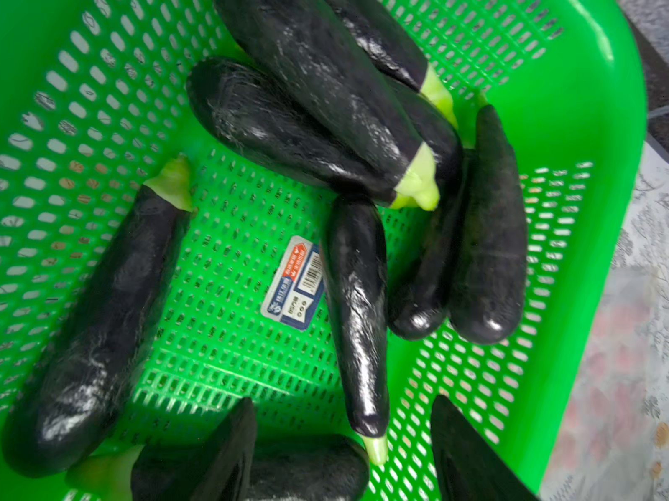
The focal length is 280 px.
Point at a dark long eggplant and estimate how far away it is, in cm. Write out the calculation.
Position in the image: (292, 35)
Opposite edges: (313, 116), (368, 59)
Apparent span = √((368 − 313)² + (116 − 59)²) = 79 px
Physical span ≈ 3.7 cm
Depth = focal length × physical span / apparent span = 280 × 3.7 / 79 = 13.1 cm
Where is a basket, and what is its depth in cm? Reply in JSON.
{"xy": [63, 117], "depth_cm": 10.4}
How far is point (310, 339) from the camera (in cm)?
19.7
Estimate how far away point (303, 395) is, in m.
0.198
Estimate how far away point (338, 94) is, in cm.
13.3
